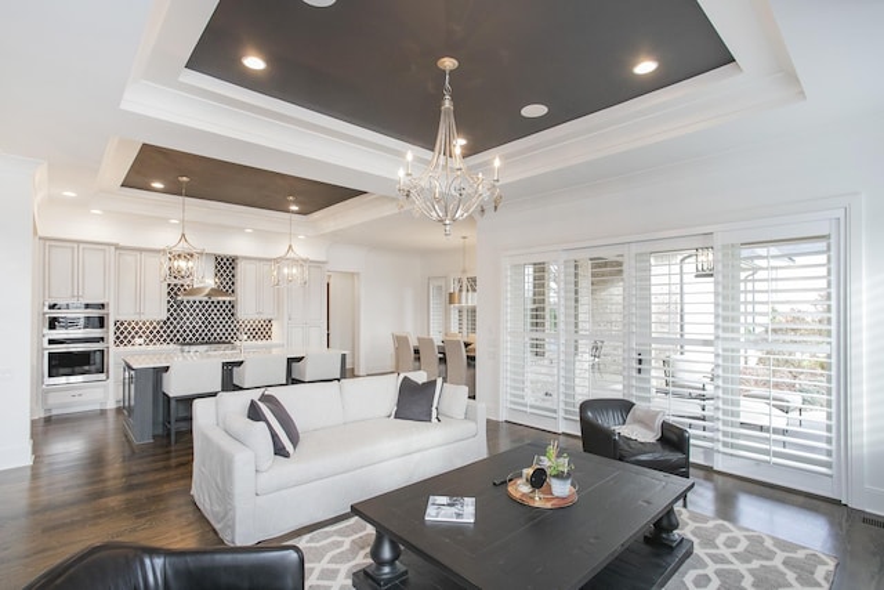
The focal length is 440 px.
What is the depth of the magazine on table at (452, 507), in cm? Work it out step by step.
Edge pixels: (425, 508), (475, 510)
True size ~ 25.7 cm
Size in the image = sqrt((475 - 425)**2 + (510 - 508)**2) = 50 px
Depth = focal length * true size / size in the image = 440 * 25.7 / 50 = 226.2 cm
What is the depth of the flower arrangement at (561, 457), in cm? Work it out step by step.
Edge pixels: (557, 440), (557, 476)
True size ~ 20.6 cm
Size in the image = 476 - 440 = 36 px
Depth = focal length * true size / size in the image = 440 * 20.6 / 36 = 251.8 cm
